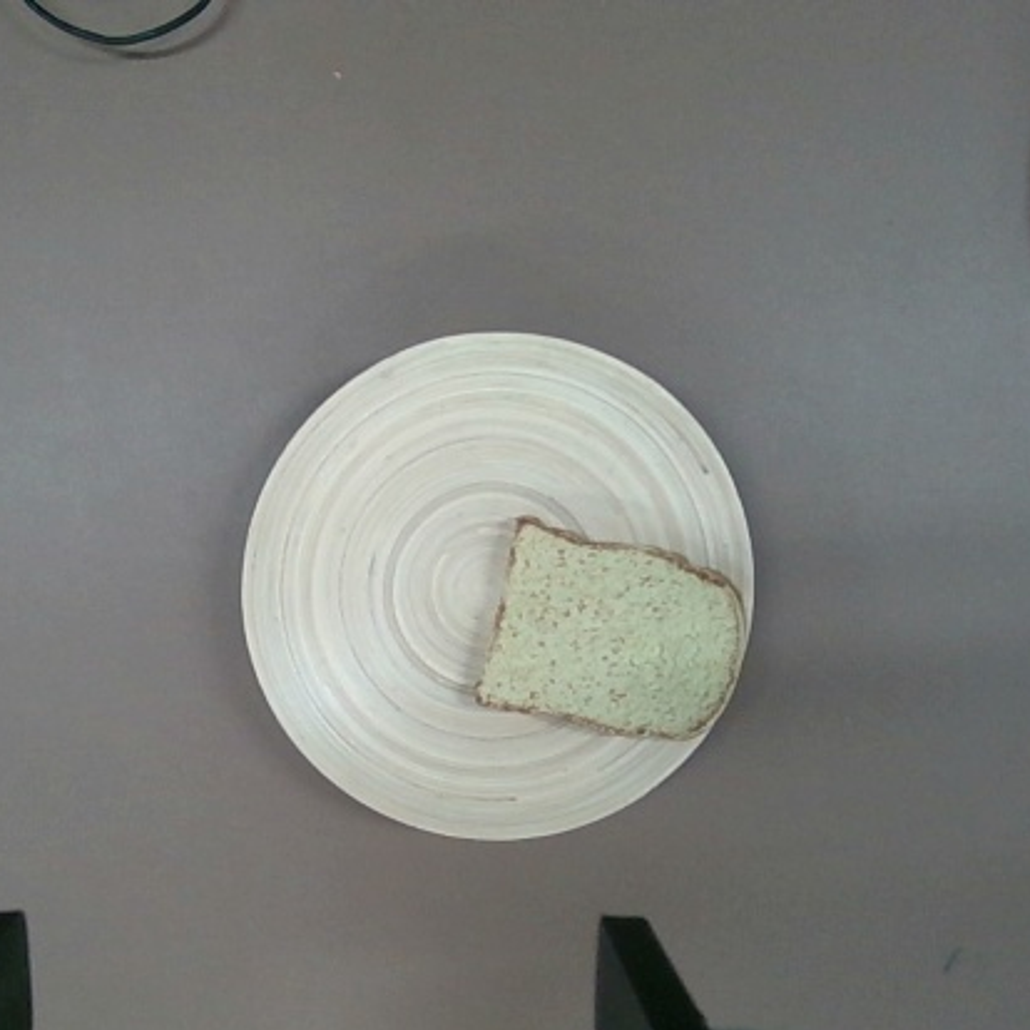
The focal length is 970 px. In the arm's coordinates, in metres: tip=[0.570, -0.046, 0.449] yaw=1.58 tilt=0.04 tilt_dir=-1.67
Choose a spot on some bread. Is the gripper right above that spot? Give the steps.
Bread: at (618, 640)
Where the gripper would land: (389, 648)
Error right in the image: about 0.135 m
Error up in the image: about 0.007 m
Image right, in the arm's axes = (cos(yaw), sin(yaw)) = (cos(1.58), sin(1.58)) = (-0.009, 1.000)
Image up, in the arm's axes = (-sin(yaw), cos(yaw)) = (-1.000, -0.009)
Move = error right * image right + error up * image up = 0.135 * (-0.009, 1.000) + 0.007 * (-1.000, -0.009) = (-0.008, 0.135) m
New position = tip + move = (0.570, -0.046) + (-0.008, 0.135) = (0.562, 0.089) m
Length of the move = sqrt((-0.008)^2 + 0.135^2) = 0.135 m
Lined up (within 0.02 m)? 0.135 >= 0.02, so no
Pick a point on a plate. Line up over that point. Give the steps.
Plate: at (401, 486)
Where the gripper would land: (389, 648)
Error right in the image: about 0.009 m
Error up in the image: about 0.100 m
Image right, in the arm's axes = (cos(yaw), sin(yaw)) = (cos(1.58), sin(1.58)) = (-0.009, 1.000)
Image up, in the arm's axes = (-sin(yaw), cos(yaw)) = (-1.000, -0.009)
Move = error right * image right + error up * image up = 0.009 * (-0.009, 1.000) + 0.100 * (-1.000, -0.009) = (-0.100, 0.008) m
New position = tip + move = (0.570, -0.046) + (-0.100, 0.008) = (0.470, -0.038) m
Length of the move = sqrt((-0.100)^2 + 0.008^2) = 0.100 m
Lined up already (within 0.02 m)? 0.100 >= 0.02, so no
